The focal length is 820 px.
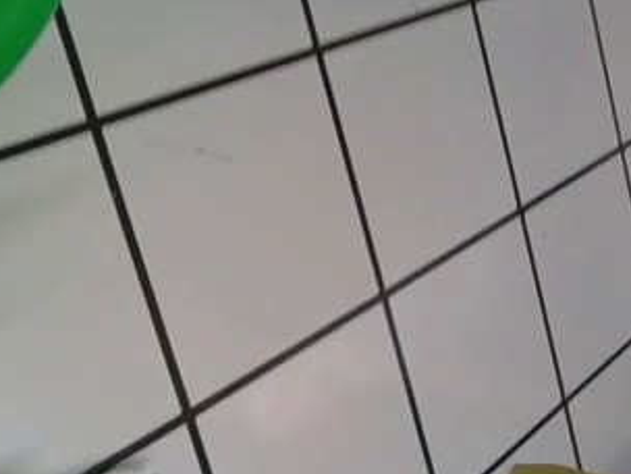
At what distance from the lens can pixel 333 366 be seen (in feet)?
1.034

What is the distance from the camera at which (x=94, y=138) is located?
0.247 m

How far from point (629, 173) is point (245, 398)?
0.280 metres

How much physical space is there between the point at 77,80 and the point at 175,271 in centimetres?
6.9

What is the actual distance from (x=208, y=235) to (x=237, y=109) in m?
0.046

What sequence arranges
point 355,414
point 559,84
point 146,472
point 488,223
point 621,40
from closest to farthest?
point 146,472 → point 355,414 → point 488,223 → point 559,84 → point 621,40

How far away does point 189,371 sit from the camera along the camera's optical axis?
0.271 metres

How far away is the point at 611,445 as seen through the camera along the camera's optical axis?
0.452m

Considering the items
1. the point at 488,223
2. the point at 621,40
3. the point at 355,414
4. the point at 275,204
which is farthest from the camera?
the point at 621,40

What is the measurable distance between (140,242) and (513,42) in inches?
8.72

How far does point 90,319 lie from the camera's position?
24.6cm

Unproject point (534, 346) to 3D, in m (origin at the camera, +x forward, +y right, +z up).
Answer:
(0.404, 0.103, -0.051)

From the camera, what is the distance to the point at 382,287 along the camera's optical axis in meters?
0.334

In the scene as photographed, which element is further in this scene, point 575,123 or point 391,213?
point 575,123

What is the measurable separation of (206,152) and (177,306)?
0.172 ft

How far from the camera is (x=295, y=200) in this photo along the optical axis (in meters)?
0.302

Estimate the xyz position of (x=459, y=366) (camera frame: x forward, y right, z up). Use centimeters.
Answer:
(36.7, 6.2, -5.6)

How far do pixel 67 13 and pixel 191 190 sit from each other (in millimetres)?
69

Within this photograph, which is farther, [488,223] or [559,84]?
[559,84]

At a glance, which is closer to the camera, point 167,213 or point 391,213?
point 167,213

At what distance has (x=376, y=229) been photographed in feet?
1.086

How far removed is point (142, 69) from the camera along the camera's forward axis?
25.8 centimetres

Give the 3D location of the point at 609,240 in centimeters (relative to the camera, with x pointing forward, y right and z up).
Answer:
(45.0, 15.3, -0.1)
